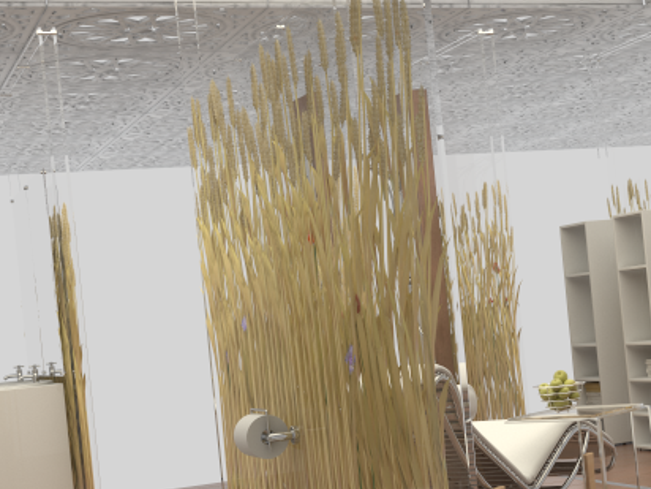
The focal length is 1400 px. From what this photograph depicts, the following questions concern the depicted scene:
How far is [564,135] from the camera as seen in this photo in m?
15.4

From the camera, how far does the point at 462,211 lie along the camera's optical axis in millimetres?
8636

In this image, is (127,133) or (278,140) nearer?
(278,140)

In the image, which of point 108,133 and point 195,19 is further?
point 108,133

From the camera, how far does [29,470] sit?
291 inches

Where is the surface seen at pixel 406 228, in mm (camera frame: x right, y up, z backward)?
(166, 32, -2849)

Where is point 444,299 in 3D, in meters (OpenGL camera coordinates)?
(0.24, -0.11, -2.87)

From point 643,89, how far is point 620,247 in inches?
41.3

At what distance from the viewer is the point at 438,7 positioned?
333 inches

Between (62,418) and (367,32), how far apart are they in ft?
16.1

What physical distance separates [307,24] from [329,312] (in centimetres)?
68

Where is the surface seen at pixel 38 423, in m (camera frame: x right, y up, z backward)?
(-1.47, -0.93, -7.42)

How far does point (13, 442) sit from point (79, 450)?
1.21ft

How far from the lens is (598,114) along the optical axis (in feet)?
30.9

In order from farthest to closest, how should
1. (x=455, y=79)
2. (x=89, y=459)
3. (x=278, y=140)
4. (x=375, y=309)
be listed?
(x=455, y=79)
(x=89, y=459)
(x=278, y=140)
(x=375, y=309)

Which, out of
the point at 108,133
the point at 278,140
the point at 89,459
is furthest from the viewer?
the point at 108,133

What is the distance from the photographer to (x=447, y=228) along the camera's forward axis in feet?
9.33

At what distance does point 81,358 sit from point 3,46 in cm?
229

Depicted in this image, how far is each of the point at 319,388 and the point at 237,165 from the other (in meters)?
0.83

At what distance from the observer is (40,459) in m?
7.40

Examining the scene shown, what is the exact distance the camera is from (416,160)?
9.47 ft

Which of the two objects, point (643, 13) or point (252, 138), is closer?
point (252, 138)

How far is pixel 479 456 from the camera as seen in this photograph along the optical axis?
5006 mm
